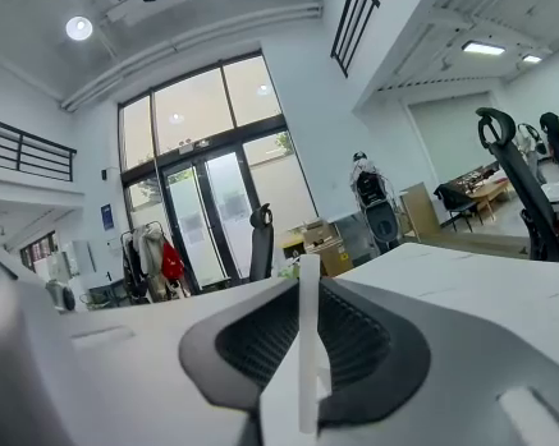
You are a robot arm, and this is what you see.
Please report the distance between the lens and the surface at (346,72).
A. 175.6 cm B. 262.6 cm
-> B
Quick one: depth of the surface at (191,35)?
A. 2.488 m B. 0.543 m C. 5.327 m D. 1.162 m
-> A
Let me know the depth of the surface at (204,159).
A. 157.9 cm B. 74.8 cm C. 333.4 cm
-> C
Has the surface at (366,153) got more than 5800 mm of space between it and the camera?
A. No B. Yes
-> A
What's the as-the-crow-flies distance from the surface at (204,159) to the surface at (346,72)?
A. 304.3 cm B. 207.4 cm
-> A
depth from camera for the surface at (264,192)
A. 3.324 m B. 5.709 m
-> A
